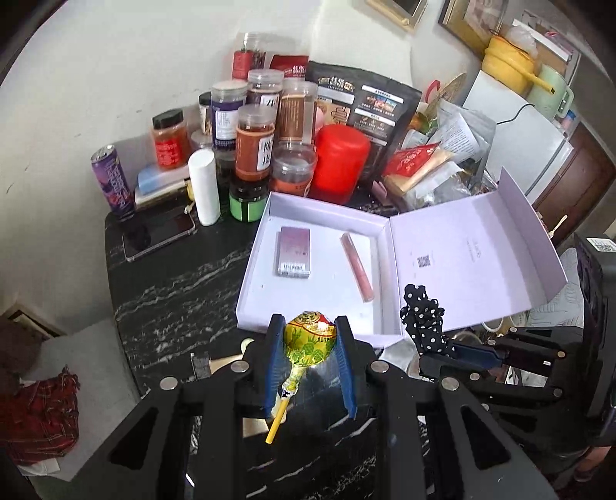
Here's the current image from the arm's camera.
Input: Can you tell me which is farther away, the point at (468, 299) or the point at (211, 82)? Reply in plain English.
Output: Between the point at (468, 299) and the point at (211, 82), the object deeper in the scene is the point at (211, 82).
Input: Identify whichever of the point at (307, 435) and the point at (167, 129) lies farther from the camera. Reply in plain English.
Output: From the camera's viewpoint, the farther of the point at (307, 435) and the point at (167, 129) is the point at (167, 129).
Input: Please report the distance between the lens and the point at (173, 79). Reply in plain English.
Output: From where the picture was taken, the point at (173, 79) is about 275 mm away.
